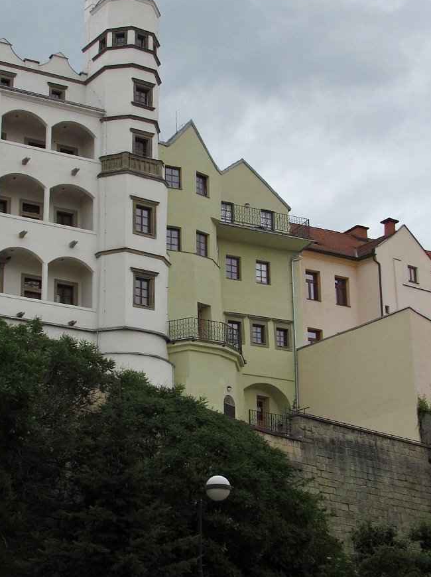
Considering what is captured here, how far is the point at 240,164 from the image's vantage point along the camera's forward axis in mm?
53534

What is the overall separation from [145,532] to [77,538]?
1223 mm

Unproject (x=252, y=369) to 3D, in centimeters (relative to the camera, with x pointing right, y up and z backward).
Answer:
(154, -335, -4875)

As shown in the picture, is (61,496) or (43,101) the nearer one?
(61,496)

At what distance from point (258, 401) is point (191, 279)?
616 cm

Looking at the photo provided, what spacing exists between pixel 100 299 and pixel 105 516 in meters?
25.4

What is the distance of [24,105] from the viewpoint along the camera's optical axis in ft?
143

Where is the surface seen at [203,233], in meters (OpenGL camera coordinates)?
(-0.50, 2.26, -48.39)

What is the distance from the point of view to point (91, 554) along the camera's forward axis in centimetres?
1745

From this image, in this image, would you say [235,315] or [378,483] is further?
[235,315]

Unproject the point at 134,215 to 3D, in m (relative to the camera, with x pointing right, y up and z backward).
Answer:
(-3.01, 2.73, -44.08)

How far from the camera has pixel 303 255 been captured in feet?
175

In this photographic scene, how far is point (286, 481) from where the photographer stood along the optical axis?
30.8 meters

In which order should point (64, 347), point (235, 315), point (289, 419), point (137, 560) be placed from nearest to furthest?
point (137, 560), point (64, 347), point (289, 419), point (235, 315)

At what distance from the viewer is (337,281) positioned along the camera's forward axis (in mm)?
54693

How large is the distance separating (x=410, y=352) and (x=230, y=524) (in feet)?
64.7

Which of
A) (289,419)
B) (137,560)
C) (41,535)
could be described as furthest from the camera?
(289,419)

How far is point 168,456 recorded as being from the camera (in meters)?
27.4

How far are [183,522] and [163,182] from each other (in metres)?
21.4

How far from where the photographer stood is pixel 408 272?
56.4 meters

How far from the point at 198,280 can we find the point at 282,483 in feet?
58.8

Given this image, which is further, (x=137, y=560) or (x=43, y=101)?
(x=43, y=101)

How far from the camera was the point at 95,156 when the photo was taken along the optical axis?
44994mm
